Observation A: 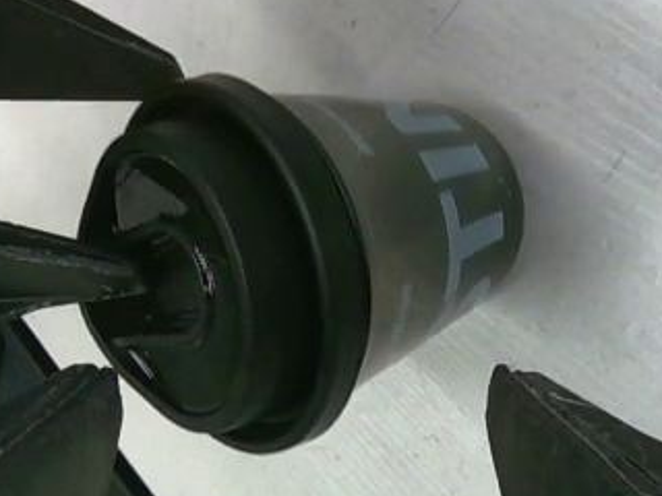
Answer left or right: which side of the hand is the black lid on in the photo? Left.
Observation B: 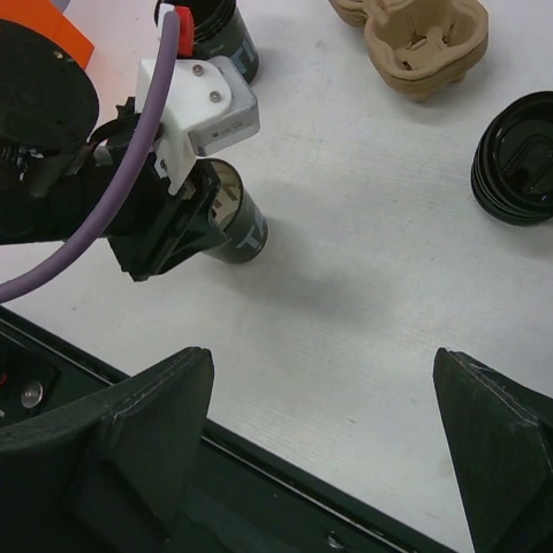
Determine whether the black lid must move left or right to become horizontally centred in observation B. Left.
